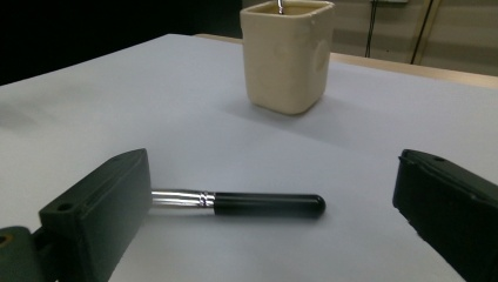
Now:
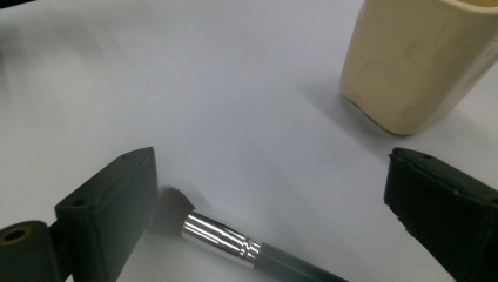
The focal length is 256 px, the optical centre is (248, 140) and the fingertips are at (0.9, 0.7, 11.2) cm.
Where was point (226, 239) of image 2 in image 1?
[186, 197]
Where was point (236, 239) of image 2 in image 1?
[194, 194]
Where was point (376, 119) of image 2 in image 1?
[278, 109]
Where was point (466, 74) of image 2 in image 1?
[313, 57]
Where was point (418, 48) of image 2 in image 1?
[280, 47]
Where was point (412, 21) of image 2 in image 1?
[270, 32]
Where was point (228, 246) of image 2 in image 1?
[190, 203]
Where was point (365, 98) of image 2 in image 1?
[266, 95]
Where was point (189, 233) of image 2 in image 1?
[157, 206]
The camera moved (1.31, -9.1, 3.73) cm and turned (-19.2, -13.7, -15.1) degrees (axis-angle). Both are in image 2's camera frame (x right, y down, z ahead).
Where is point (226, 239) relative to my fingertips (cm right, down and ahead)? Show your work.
Match in image 1: (186, 197)
Lens distortion: small
Corrected for the turn = (186, 197) rotated by (19.2, 13.7, 15.1) degrees = (248, 101)
Disparity in y = 101 - 239 = -138 px
Pixels from centre = 101 - 140 = -39 px
Depth = (focal length × move down - pixels from centre × move ahead) / disparity = (256 × (-9.1) - (-39) × 3.73) / (-138) = (-2329.6 - (-145.47)) / (-138) = -2184.13 / (-138) = 15.8 cm
Right of the camera = (x - centre x) × depth / focal length = (226 - 248) × 15.8 / 256 = -1.4 cm
Down from the camera = (y - centre y) × depth / focal length = (239 - 140) × 15.8 / 256 = 6.1 cm
Offset = (right, down, depth) - fingertips = (-1.4, 6.1, 15.8) - (0.9, 0.7, 11.2) = (-2.3, 5.4, 4.6) cm
Would closing now pinch that exact spot? no
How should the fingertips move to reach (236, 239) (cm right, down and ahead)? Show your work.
Match in image 1: (194, 194)
Lens distortion: small
Corrected for the turn = (194, 194) rotated by (19.2, 13.7, 15.1) degrees = (255, 100)
Disparity in y = 100 - 239 = -139 px
Pixels from centre = 100 - 140 = -40 px
Depth = (focal length × move down - pixels from centre × move ahead) / disparity = (256 × (-9.1) - (-40) × 3.73) / (-139) = (-2329.6 - (-149.2)) / (-139) = -2180.4 / (-139) = 15.7 cm
Right of the camera = (x - centre x) × depth / focal length = (236 - 248) × 15.7 / 256 = -0.7 cm
Down from the camera = (y - centre y) × depth / focal length = (239 - 140) × 15.7 / 256 = 6.1 cm
Offset = (right, down, depth) - fingertips = (-0.7, 6.1, 15.7) - (0.9, 0.7, 11.2) = (-1.6, 5.4, 4.5) cm
Would closing now pinch that exact spot? no
